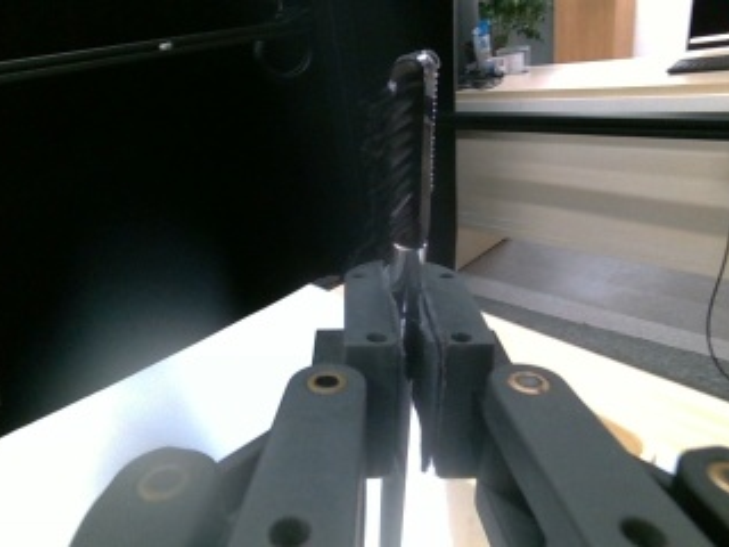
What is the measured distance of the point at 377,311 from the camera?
0.282 feet

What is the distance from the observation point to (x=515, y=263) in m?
2.06

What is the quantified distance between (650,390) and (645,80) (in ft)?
3.69

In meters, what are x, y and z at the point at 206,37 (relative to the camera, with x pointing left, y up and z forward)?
(0.409, 0.609, 1.263)

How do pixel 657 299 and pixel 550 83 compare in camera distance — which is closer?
pixel 550 83

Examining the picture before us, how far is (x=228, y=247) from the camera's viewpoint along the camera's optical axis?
4.782ft

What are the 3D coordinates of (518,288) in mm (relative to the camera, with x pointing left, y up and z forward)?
(-579, -55, 1874)

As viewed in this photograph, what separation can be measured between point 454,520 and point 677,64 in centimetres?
150.1

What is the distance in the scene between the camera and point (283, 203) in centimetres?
155.4

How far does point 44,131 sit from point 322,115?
2.554 feet

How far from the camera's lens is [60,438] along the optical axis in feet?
1.54

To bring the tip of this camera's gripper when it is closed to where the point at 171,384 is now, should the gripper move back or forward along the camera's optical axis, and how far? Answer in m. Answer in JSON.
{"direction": "forward", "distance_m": 0.407}

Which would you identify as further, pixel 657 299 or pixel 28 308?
pixel 657 299

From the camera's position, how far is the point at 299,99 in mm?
1510

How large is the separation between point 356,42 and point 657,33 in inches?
101.63

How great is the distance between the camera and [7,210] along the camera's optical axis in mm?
1062

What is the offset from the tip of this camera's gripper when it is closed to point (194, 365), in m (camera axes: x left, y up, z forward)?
(0.194, -0.095, 0.430)

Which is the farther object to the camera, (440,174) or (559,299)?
(559,299)

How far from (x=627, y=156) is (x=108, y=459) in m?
1.38

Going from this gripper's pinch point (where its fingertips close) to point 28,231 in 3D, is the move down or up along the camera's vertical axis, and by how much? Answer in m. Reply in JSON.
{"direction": "up", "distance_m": 0.102}

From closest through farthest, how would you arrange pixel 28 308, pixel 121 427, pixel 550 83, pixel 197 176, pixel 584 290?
1. pixel 121 427
2. pixel 28 308
3. pixel 197 176
4. pixel 550 83
5. pixel 584 290

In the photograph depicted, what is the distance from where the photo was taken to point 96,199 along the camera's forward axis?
1178 millimetres

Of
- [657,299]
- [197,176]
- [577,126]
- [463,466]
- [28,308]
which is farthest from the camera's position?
[657,299]

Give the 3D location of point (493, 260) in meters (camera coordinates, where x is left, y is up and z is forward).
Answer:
(-0.547, 0.054, 2.116)

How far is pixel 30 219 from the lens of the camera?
3.589 ft

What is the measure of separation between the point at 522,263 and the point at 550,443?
6.857ft

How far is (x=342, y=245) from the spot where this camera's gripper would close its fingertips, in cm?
161.7
